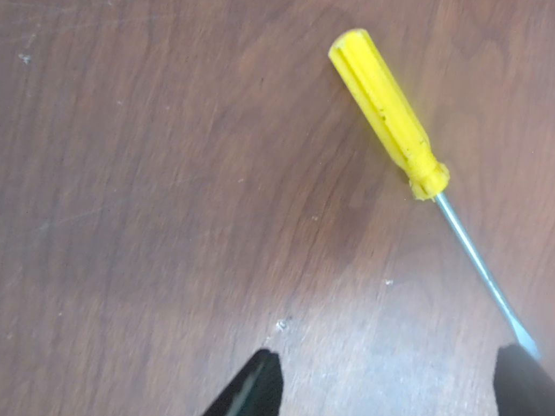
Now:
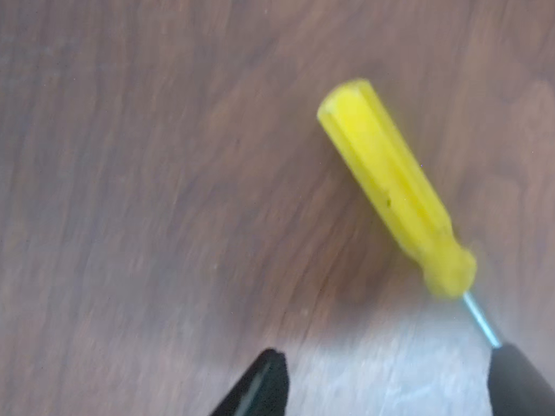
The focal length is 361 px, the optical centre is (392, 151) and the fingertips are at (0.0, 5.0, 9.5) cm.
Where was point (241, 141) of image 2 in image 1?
[265, 80]
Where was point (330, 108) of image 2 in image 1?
[340, 44]
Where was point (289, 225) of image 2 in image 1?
[302, 147]
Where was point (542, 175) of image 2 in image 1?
[495, 113]
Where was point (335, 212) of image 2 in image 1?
[339, 137]
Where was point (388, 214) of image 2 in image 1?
[382, 129]
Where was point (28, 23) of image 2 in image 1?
out of view
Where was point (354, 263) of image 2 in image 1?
[354, 178]
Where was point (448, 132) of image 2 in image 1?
[424, 78]
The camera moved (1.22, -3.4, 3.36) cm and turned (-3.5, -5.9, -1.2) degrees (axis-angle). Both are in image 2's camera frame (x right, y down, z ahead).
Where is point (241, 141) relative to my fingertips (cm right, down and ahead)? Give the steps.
Same point in image 1: (265, 80)
Lens distortion: small
With the camera's turn undone = (265, 80) rotated by (3.5, 5.9, 1.2) degrees = (306, 57)
Shift in y = 57 − 141 = -84 px
Pixels from centre = 57 − 151 = -94 px
Depth = (focal length × move down − pixels from centre × move ahead) / shift = (361 × (-3.4) − (-94) × 3.36) / (-84) = (-1227.4 − (-315.84)) / (-84) = -911.56 / (-84) = 10.9 cm
Right of the camera = (x − centre x) × depth / focal length = (241 − 392) × 10.9 / 361 = -4.6 cm
Down from the camera = (y − centre y) × depth / focal length = (141 − 151) × 10.9 / 361 = -0.3 cm
Offset = (right, down, depth) − fingertips = (-4.6, -0.3, 10.9) − (0.0, 5.0, 9.5) = (-4.6, -5.3, 1.4) cm
Between the fingers? no
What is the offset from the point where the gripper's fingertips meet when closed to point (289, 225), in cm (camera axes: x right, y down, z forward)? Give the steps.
Same point in image 1: (302, 147)
Lens distortion: small
With the camera's turn undone = (302, 147) rotated by (3.5, 5.9, 1.2) degrees = (341, 124)
Shift in y = 124 − 225 = -101 px
Pixels from centre = 124 − 151 = -27 px
Depth = (focal length × move down − pixels from centre × move ahead) / shift = (361 × (-3.4) − (-27) × 3.36) / (-101) = (-1227.4 − (-90.72)) / (-101) = -1136.68 / (-101) = 11.3 cm
Right of the camera = (x − centre x) × depth / focal length = (289 − 392) × 11.3 / 361 = -3.2 cm
Down from the camera = (y − centre y) × depth / focal length = (225 − 151) × 11.3 / 361 = 2.3 cm
Offset = (right, down, depth) − fingertips = (-3.2, 2.3, 11.3) − (0.0, 5.0, 9.5) = (-3.2, -2.7, 1.8) cm
Between the fingers? no
